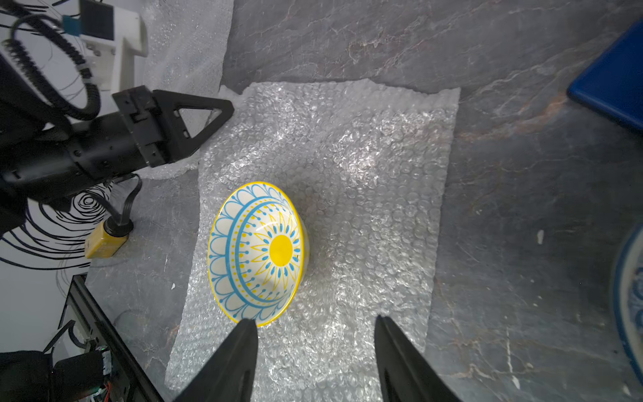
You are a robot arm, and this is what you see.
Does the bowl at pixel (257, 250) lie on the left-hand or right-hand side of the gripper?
left
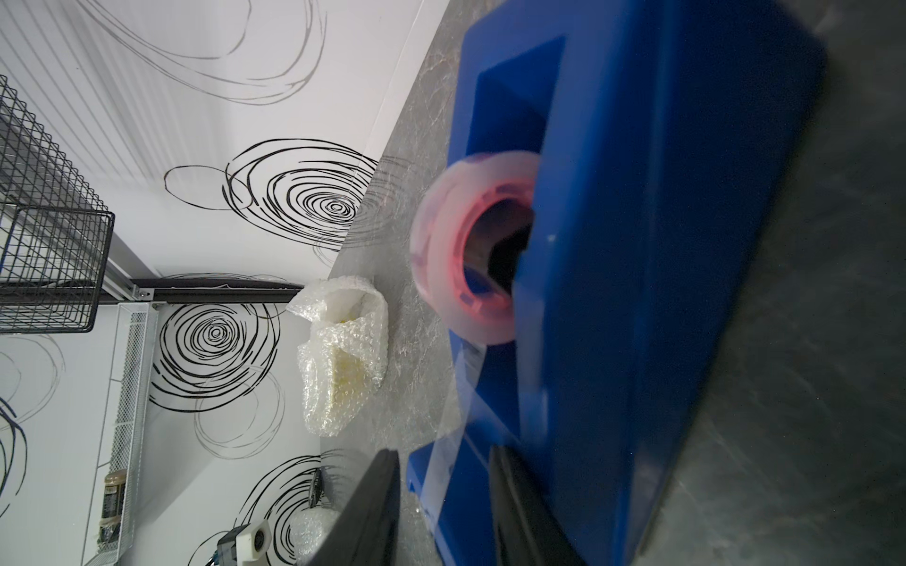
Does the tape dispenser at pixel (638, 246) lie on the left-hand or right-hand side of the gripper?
right
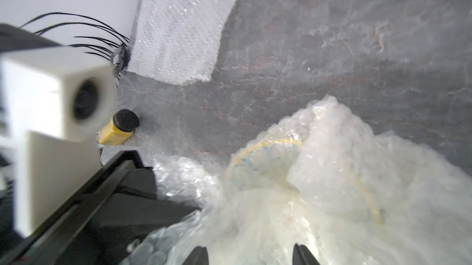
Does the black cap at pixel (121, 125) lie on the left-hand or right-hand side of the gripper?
left
